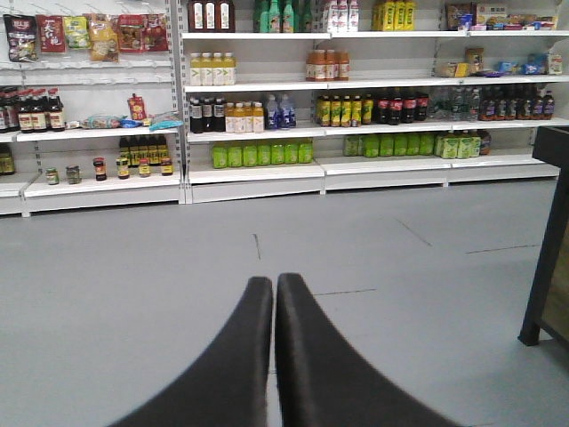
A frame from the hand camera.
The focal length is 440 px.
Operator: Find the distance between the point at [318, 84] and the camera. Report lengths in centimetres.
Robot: 271.0 cm
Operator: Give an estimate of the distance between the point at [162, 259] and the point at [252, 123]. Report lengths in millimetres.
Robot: 1057 mm
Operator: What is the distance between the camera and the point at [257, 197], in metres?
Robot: 2.775 m
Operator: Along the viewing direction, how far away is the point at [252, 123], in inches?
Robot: 106.1 in
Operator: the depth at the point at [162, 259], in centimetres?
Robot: 204.0 cm
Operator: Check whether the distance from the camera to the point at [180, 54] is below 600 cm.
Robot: yes
